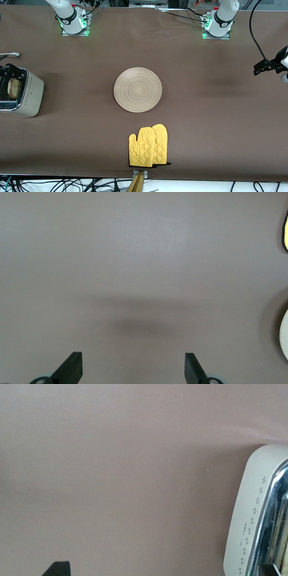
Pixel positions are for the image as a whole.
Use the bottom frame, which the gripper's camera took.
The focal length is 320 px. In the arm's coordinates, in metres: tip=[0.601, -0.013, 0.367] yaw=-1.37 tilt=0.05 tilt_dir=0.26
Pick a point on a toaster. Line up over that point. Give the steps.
Toaster: at (252, 528)
Going straight down, the gripper lands at: (180, 475)
Error right in the picture ≈ 0.090 m
Error up in the picture ≈ -0.045 m
Picture right, in the arm's axes = (cos(yaw), sin(yaw)) = (cos(-1.37), sin(-1.37)) = (0.199, -0.980)
Picture up, in the arm's axes = (-sin(yaw), cos(yaw)) = (0.980, 0.199)
Move = error right · picture right + error up · picture up = 0.090 · (0.199, -0.980) + (-0.045) · (0.980, 0.199) = (-0.026, -0.097) m
New position = tip + move = (0.601, -0.013) + (-0.026, -0.097) = (0.575, -0.110) m
Distance to move = √((-0.026)² + (-0.097)²) = 0.100 m
Lined up before the move (within 0.02 m)? 0.100 ≥ 0.02, so no
